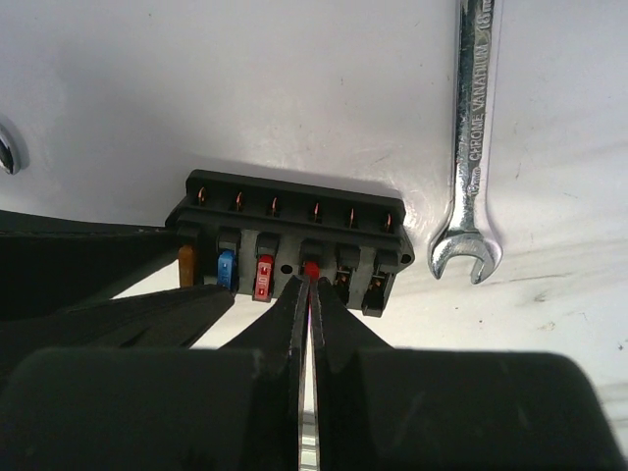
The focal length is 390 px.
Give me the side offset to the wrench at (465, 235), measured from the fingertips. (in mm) right: 73mm
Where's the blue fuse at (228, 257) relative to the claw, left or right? left
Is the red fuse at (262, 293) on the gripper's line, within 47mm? yep
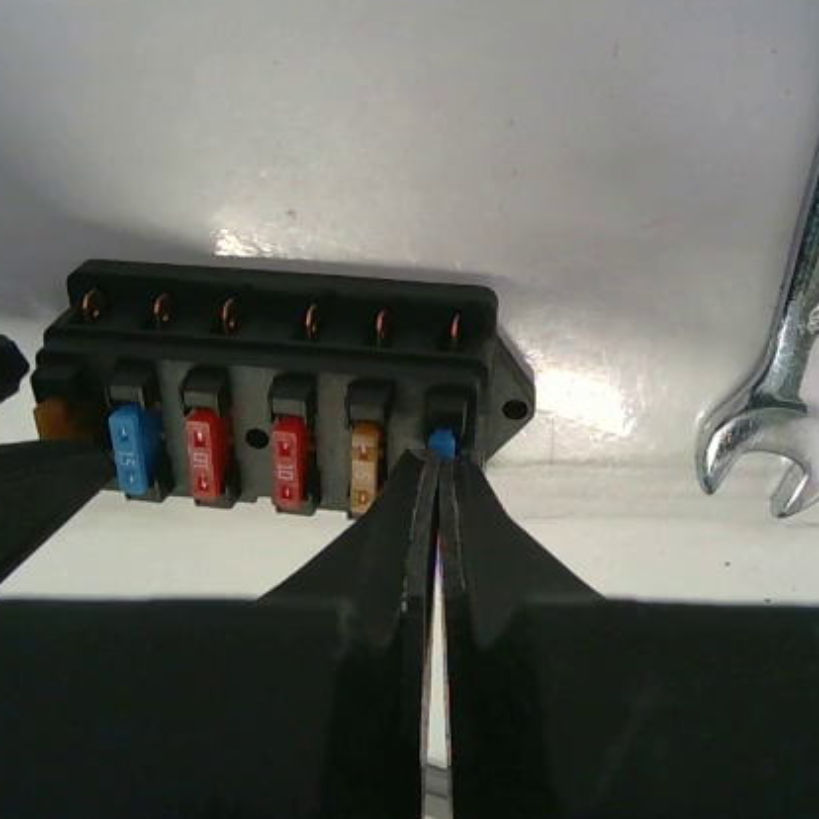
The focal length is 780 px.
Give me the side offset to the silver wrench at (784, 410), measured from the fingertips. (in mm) right: 80mm
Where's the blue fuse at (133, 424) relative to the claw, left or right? left
